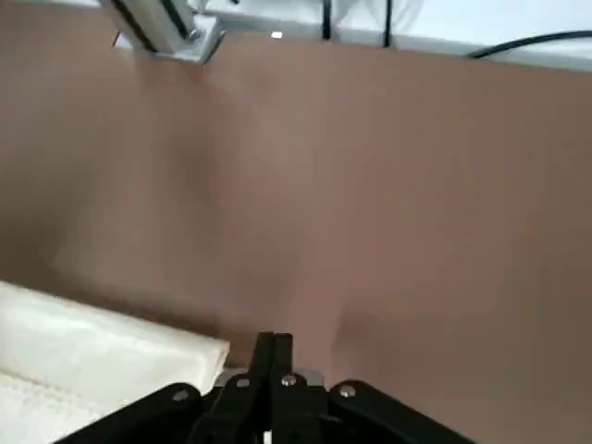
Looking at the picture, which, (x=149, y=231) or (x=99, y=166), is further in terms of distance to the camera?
(x=99, y=166)

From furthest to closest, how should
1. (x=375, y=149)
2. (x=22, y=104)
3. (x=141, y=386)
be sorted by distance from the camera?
(x=22, y=104) > (x=375, y=149) > (x=141, y=386)

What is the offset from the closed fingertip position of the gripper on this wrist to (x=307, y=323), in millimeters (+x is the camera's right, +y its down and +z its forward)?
(14, 1, 45)

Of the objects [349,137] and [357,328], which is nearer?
[357,328]

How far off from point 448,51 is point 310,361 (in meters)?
0.227

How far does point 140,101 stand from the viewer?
26.4cm

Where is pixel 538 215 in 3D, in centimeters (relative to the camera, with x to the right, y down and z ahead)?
(13.6, -0.4, 19.9)

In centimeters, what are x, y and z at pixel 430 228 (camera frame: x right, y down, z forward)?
(7.7, 0.3, 20.6)

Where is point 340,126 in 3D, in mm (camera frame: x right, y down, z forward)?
(29, -64, 234)

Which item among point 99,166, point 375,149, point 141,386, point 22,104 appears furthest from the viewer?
point 22,104

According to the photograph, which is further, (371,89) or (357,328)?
(371,89)

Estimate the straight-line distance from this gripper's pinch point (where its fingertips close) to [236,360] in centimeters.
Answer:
5.6

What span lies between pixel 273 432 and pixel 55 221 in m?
0.233

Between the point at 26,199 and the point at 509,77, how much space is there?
338 mm

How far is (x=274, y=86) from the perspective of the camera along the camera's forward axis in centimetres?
25.1

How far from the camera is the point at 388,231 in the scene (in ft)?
0.687

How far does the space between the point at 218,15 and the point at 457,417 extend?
321mm

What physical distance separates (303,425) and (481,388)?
0.455 feet

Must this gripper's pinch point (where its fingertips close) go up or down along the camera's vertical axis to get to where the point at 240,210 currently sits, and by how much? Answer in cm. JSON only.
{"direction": "up", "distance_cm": 6.3}

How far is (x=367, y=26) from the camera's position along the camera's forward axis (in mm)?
259

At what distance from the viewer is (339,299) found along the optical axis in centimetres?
20.2

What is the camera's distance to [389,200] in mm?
215

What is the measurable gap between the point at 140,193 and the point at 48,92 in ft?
0.422

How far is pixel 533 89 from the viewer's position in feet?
0.730

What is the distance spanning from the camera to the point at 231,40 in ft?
0.882

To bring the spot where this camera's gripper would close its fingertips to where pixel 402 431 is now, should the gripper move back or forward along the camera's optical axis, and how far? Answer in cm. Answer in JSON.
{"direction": "back", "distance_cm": 7.0}

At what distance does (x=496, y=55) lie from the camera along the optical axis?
24.5 cm
